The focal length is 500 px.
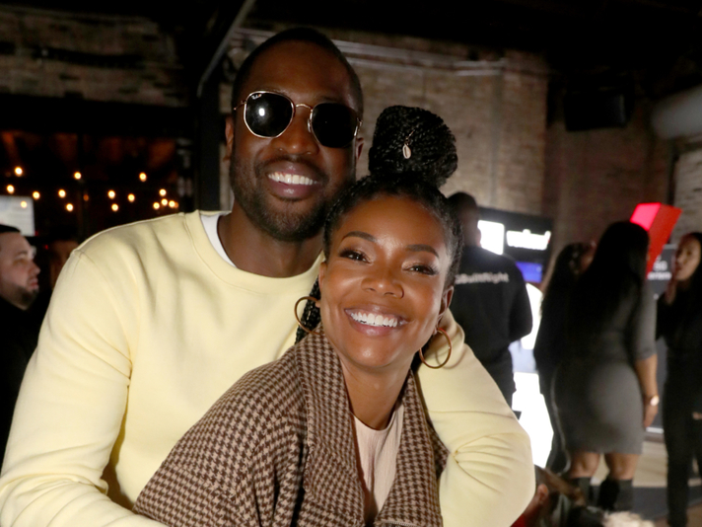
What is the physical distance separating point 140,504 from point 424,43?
7011 mm

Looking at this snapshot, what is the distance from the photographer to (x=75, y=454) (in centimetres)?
101

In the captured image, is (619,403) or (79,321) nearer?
(79,321)

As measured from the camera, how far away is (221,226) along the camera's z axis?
1457mm

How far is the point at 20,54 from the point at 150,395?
6002mm

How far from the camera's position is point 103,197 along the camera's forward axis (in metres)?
5.88

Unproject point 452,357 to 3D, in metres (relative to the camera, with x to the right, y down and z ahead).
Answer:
(0.28, 0.26, 1.41)

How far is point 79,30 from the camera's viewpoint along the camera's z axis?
18.6 feet

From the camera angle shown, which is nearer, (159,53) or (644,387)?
(644,387)

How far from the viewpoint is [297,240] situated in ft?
4.67

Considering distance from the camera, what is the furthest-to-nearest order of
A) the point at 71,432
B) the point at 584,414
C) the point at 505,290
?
the point at 584,414 > the point at 505,290 > the point at 71,432

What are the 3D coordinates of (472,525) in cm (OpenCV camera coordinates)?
(28, 60, 116)

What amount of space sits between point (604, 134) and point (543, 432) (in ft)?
16.1

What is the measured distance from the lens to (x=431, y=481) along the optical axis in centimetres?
121

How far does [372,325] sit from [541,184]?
6.83 m

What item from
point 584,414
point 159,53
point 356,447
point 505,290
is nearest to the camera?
point 356,447

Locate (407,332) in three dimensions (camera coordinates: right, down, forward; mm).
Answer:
(136, 165, 1212)

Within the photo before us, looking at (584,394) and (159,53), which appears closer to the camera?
(584,394)

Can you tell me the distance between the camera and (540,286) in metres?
6.27

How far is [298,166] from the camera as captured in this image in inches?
54.7

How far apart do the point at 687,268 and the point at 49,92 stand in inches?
260

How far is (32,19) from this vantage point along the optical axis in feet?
18.1

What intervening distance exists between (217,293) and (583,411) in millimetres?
3427
